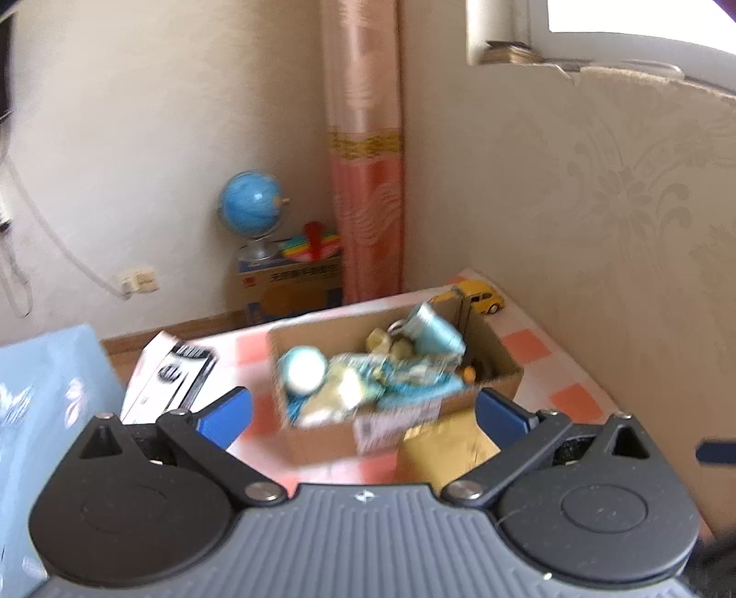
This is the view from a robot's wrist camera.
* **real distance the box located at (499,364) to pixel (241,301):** 1155 mm
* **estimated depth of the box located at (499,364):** 330 mm
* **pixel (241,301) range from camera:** 1297 mm
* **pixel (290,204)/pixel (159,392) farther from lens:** Pixel (290,204)
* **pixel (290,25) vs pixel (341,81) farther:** Pixel (290,25)
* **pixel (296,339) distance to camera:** 365 mm
